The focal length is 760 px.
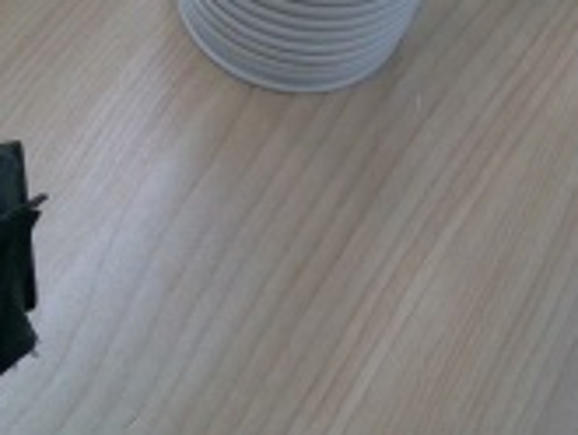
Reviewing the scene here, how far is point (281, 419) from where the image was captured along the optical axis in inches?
7.39

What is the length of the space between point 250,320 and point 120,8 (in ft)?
0.33

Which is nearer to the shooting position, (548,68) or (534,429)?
(534,429)

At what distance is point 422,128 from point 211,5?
0.232ft

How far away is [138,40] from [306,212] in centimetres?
7.1

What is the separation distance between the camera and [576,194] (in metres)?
0.22

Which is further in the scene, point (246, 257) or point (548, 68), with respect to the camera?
point (548, 68)

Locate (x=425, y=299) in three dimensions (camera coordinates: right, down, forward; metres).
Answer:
(0.036, 0.022, 0.205)

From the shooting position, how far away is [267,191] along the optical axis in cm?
20.9

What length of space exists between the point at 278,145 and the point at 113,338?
7.0 cm

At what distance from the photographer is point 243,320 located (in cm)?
19.5

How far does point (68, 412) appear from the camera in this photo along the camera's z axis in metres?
0.18

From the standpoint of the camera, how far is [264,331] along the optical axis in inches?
7.67

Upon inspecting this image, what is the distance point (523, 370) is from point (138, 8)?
5.86 inches

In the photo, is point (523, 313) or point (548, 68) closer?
point (523, 313)

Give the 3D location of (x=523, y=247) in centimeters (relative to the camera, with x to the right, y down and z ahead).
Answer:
(6.5, 0.8, 21.5)

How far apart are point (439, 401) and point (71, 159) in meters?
0.12

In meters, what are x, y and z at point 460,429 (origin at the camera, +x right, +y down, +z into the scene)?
(0.042, 0.052, 0.194)

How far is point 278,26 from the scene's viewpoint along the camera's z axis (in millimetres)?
194

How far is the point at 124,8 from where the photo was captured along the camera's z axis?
0.733ft

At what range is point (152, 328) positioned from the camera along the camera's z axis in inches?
7.50
